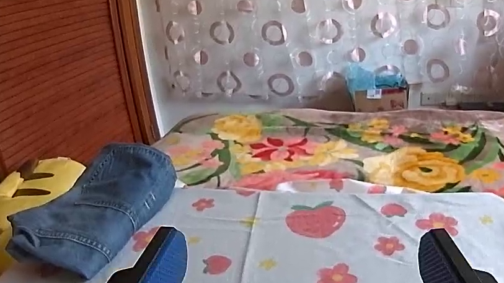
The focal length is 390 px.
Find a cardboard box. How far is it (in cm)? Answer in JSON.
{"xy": [366, 99], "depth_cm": 196.4}
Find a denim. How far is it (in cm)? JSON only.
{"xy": [76, 233], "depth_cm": 39.3}
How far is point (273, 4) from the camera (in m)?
2.09
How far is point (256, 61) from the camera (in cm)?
223.3
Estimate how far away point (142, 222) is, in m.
0.48
